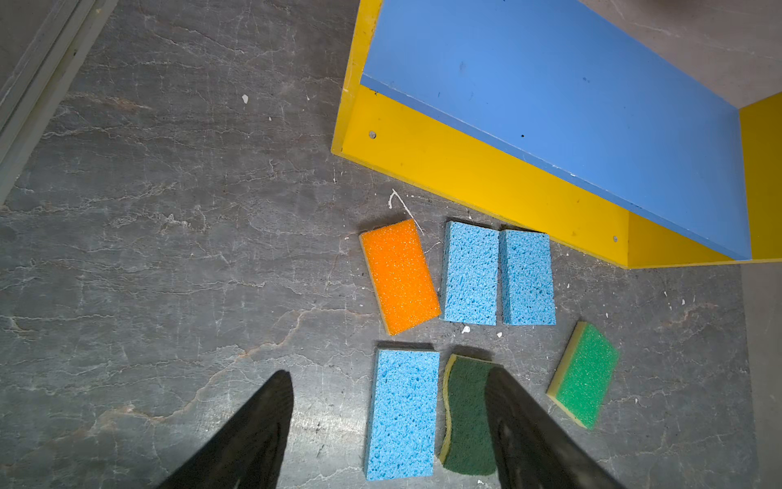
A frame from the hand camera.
### Would pulling the green scourer @ (582,377) toward the orange-topped sponge @ (400,276) mean dragging it to the right in the image?
A) no B) yes
A

### If the green scourer @ (582,377) tows the orange-topped sponge @ (400,276) behind it, which way is the pair heading in the image, right or left?
A) right B) left
A

